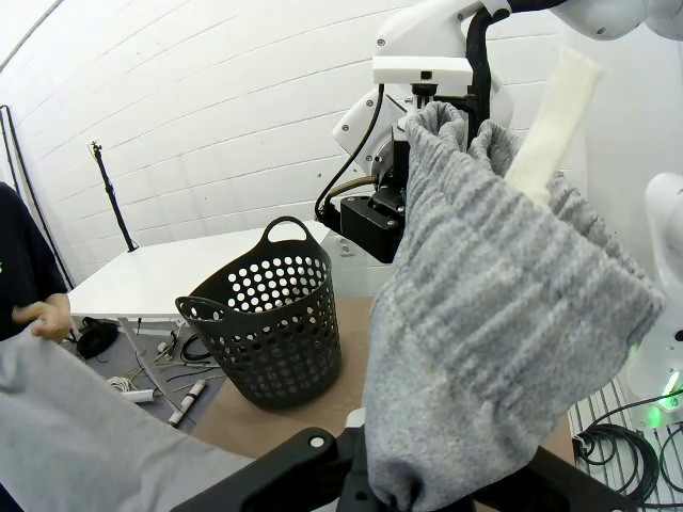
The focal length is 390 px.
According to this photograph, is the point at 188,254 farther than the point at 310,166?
No

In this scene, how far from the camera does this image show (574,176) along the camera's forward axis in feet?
4.572

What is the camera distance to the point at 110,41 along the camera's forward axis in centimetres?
154.2

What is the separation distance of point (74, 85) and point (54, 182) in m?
0.770

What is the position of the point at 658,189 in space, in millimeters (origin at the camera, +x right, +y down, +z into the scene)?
(502, -114, 456)

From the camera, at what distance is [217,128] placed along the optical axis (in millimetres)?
1681

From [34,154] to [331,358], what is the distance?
277.7cm

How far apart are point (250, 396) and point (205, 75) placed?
60.32 inches

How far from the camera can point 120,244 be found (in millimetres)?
2228

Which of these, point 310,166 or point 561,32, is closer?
point 561,32

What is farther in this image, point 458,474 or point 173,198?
point 173,198

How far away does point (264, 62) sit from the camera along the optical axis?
148.3 centimetres

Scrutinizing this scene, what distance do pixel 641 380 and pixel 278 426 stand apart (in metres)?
0.649

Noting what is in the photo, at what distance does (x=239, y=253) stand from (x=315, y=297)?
786 mm

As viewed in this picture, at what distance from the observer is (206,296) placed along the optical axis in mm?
612

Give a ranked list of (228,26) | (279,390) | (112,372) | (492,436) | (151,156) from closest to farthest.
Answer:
1. (492,436)
2. (279,390)
3. (228,26)
4. (151,156)
5. (112,372)

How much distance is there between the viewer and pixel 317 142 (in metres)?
1.616

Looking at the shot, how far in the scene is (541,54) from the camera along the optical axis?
3.975 feet

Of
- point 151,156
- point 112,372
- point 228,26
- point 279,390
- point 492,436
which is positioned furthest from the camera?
point 112,372

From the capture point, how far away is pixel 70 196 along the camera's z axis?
2160 millimetres

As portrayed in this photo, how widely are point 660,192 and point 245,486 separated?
2.169 feet

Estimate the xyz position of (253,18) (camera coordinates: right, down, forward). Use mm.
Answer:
(-372, -1027, 1386)

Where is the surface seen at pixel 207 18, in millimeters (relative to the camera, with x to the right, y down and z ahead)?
(-596, -1082, 1416)
